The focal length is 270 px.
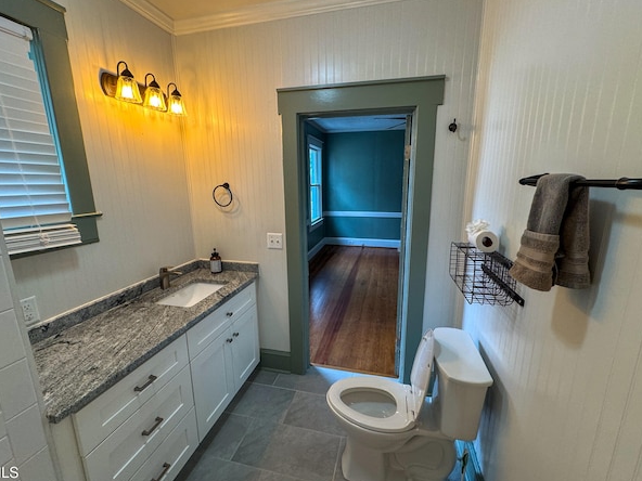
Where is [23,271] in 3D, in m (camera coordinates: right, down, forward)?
(-1.30, 0.13, 1.22)

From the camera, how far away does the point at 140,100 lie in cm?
156

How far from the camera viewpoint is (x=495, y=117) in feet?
4.45

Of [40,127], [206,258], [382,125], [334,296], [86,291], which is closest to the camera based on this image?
[40,127]

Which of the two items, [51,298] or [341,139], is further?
[341,139]

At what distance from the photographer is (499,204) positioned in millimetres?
1260

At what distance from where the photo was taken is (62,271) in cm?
137

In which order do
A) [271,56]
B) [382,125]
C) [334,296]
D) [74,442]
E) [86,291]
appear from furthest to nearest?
1. [382,125]
2. [334,296]
3. [271,56]
4. [86,291]
5. [74,442]

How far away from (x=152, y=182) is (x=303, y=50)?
132 cm

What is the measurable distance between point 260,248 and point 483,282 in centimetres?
151

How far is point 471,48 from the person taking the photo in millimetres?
1551

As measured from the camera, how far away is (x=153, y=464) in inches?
50.6

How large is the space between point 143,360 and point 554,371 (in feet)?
4.92

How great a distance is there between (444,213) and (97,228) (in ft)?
6.69

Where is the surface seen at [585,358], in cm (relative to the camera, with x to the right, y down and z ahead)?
(67, 30, 69)

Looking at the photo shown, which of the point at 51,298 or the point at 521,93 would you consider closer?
the point at 521,93

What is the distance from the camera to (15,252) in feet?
3.84

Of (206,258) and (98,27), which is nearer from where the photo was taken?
(98,27)

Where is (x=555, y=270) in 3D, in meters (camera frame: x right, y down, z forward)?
(0.59, 0.07, 0.67)

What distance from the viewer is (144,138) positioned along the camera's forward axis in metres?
1.77

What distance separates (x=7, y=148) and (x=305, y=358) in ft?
6.94

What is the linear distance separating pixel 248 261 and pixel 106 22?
1.64 m

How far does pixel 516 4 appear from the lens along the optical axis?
3.69 feet
